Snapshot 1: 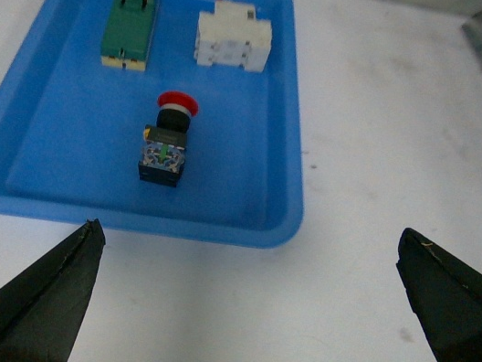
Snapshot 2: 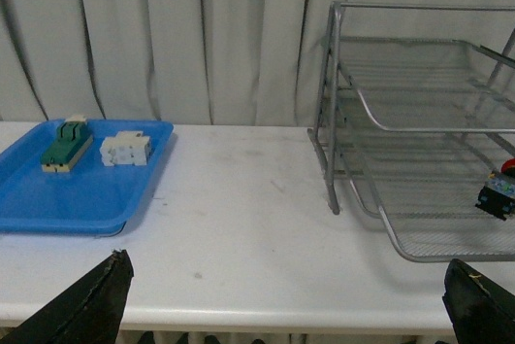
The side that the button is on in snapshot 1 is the left.
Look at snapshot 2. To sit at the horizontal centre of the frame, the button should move left.
